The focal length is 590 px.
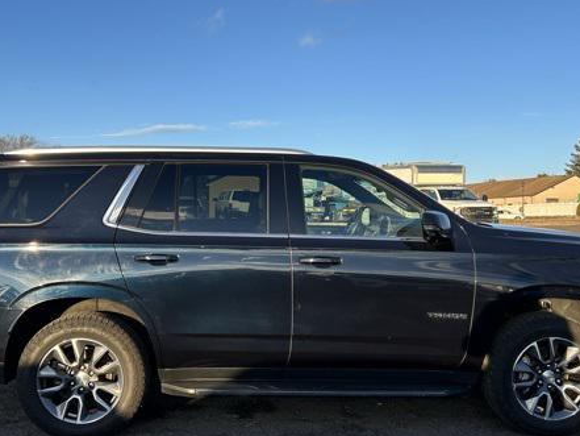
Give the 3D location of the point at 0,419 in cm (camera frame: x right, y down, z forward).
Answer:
(-214, 149, 428)

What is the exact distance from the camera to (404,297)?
157 inches

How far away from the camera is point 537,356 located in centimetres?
410

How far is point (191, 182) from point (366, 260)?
1.33 meters

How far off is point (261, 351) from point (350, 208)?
3.85 ft

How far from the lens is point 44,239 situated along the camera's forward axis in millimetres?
3944

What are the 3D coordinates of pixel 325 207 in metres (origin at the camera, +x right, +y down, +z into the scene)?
(0.25, -0.07, 4.20)

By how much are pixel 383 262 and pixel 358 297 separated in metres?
0.29

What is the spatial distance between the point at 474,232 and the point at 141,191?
2331mm

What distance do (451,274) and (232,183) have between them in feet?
5.37

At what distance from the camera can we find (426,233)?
405cm

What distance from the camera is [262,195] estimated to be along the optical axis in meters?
4.16

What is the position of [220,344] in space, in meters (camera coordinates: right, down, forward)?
(-0.47, 0.85, 3.97)

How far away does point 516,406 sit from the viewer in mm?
4054

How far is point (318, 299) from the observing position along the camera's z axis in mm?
3959

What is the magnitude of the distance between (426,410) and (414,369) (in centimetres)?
75

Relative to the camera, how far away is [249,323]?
3.96 meters

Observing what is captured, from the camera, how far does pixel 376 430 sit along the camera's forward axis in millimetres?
4204
